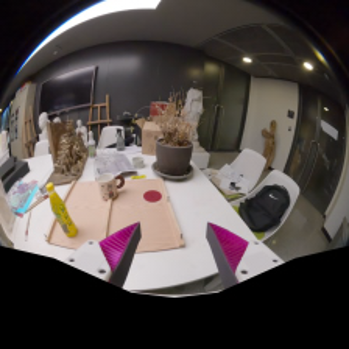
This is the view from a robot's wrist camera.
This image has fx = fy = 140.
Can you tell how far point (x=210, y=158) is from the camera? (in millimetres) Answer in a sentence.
Point (x=210, y=158) sits 3383 millimetres from the camera.
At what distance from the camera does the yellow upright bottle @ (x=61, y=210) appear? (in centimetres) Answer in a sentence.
The yellow upright bottle @ (x=61, y=210) sits 31.9 centimetres from the camera.
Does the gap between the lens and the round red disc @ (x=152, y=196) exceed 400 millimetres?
yes
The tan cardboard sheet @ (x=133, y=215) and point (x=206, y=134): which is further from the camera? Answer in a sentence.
Checking the tan cardboard sheet @ (x=133, y=215) against point (x=206, y=134), the farther from the camera turns out to be point (x=206, y=134).
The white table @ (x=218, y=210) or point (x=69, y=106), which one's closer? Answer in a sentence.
Of point (x=69, y=106) and the white table @ (x=218, y=210), nearest the camera position is the white table @ (x=218, y=210).
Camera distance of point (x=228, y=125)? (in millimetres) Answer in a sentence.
The distance between the lens and point (x=228, y=125) is 3539 millimetres.
